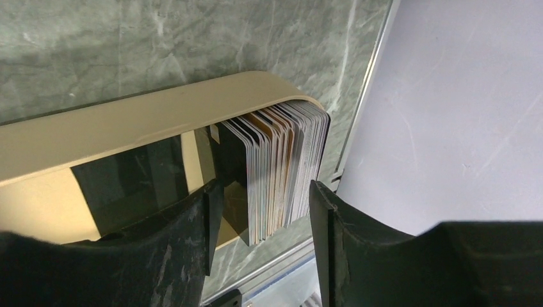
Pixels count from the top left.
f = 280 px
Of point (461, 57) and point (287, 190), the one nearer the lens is point (287, 190).
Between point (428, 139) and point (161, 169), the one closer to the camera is point (161, 169).
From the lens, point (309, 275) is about 19 inches away.
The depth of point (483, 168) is 10 inches.
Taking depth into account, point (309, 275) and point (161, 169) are 16 inches apart.
